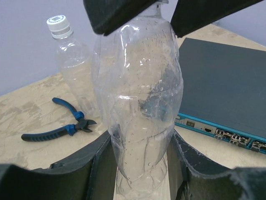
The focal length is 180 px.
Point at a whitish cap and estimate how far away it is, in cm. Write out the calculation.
Position in the image: (59, 24)
Edge pixels: (55, 16), (64, 38)
Span in pixels = √((64 − 55)² + (38 − 16)²) = 24 px
Real span ≈ 3.5 cm
Distance = focal length × real span ÷ span in pixels = 180 × 3.5 ÷ 24 = 26.2 cm
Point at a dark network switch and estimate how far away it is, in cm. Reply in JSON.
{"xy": [257, 92], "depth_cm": 38.2}
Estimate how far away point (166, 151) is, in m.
0.122
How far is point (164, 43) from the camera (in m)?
0.095
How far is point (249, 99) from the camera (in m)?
0.370
